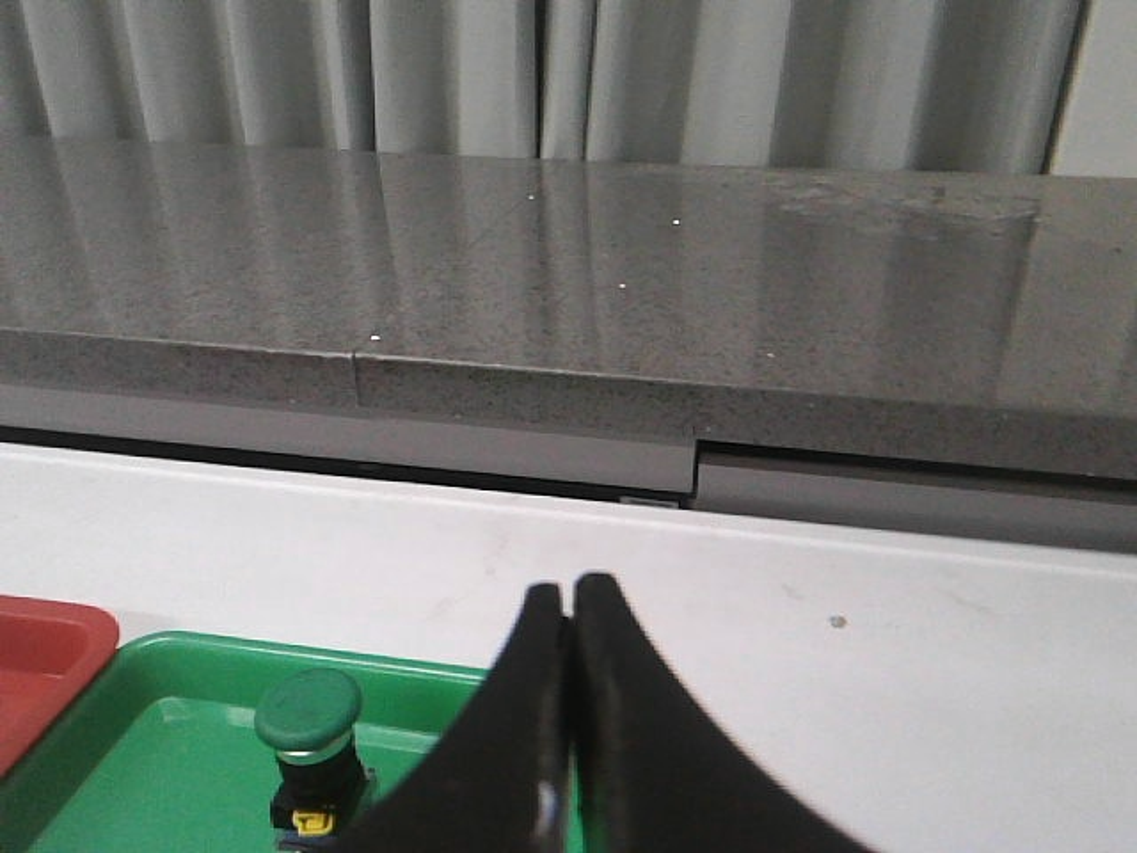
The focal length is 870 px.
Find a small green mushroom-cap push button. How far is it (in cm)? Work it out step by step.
Position in the image: (306, 718)
Opposite edges: (287, 680), (335, 752)
Size in the image = sqrt((335 - 287)^2 + (752 - 680)^2) = 87 px
Real size: about 3.4 cm
Distance from the camera = focal length * real size / size in the image = 870 * 3.4 / 87 = 34.0 cm
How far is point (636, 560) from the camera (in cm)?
52.7
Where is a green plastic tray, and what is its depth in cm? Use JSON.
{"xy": [151, 765], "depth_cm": 39.8}
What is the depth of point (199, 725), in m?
0.418
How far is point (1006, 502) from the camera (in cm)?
53.7
